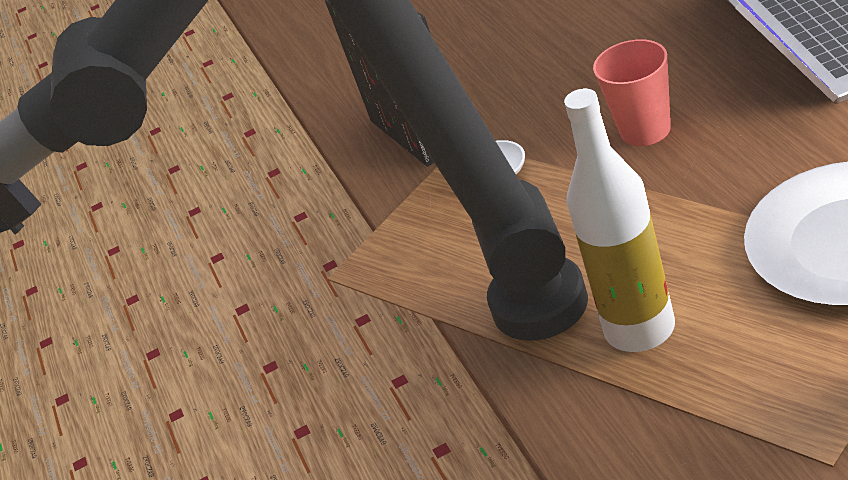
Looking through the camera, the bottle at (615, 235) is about 1.32 metres away.
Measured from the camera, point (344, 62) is 2.02 metres away.
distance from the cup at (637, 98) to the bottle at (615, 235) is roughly 0.35 metres
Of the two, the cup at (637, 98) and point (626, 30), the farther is point (626, 30).
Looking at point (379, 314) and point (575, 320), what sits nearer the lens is point (575, 320).
